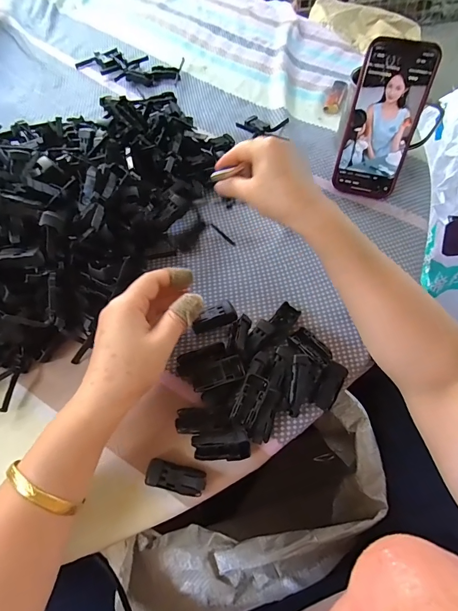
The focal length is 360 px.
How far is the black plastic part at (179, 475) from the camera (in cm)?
28.7
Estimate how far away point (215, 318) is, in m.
0.355
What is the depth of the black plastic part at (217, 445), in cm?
29.4
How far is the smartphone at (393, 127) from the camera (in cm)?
41.9
